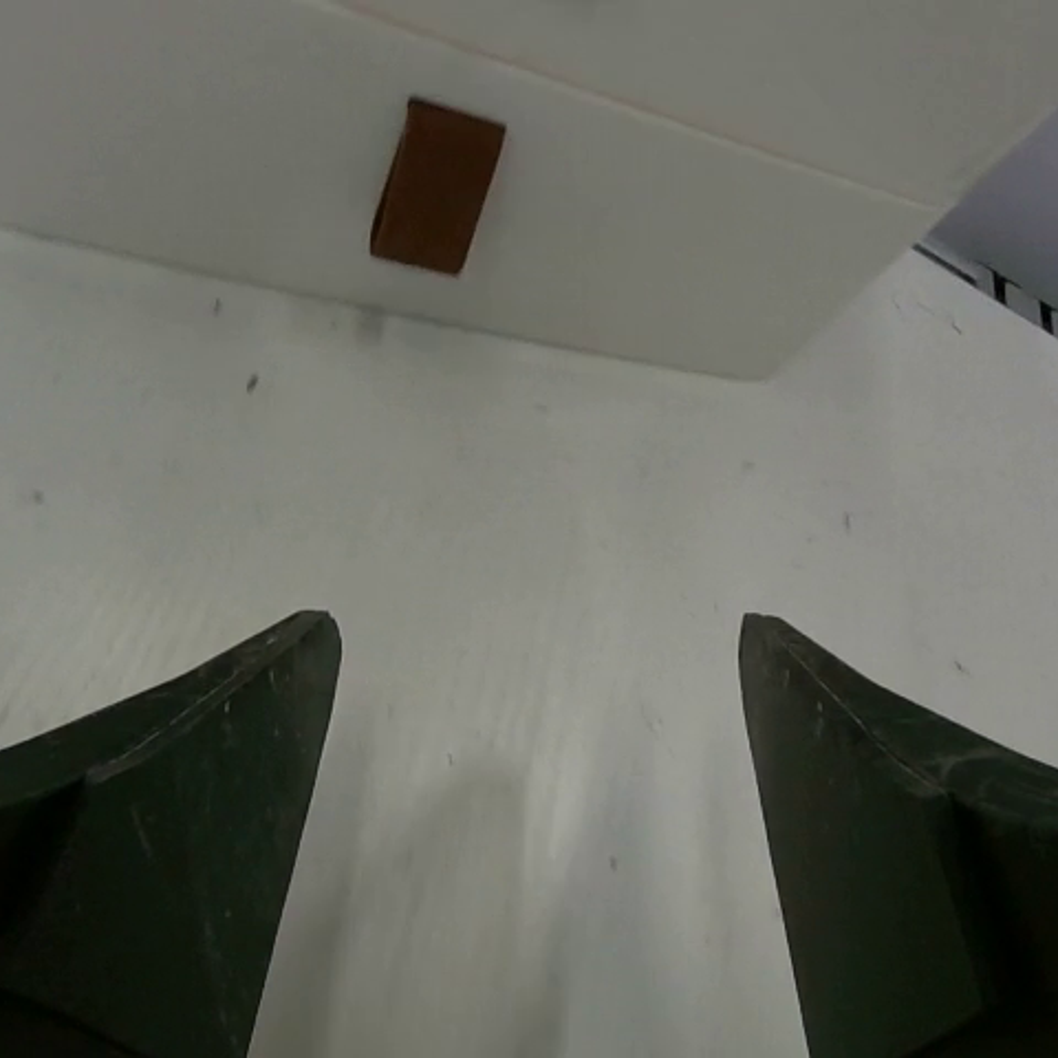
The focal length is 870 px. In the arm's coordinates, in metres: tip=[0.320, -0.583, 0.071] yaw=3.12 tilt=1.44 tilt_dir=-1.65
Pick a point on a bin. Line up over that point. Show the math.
Bin: pixel (759, 243)
Where the gripper would land: (460, 714)
Offset right in the image ~ 0.050 m
Offset up in the image ~ 0.107 m
Image right, in the arm's axes = (cos(yaw), sin(yaw)) = (cos(3.12), sin(3.12)) = (-1.000, 0.022)
Image up, in the arm's axes = (-sin(yaw), cos(yaw)) = (-0.022, -1.000)
Move = offset right * image right + offset up * image up = 0.050 * (-1.000, 0.022) + 0.107 * (-0.022, -1.000) = (-0.052, -0.106) m
Goal = tip + move = (0.320, -0.583) + (-0.052, -0.106) = (0.268, -0.689) m
Distance to move = sqrt((-0.052)**2 + (-0.106)**2) = 0.118 m
Lined up already (within 0.02 m)? 0.118 >= 0.02, so no
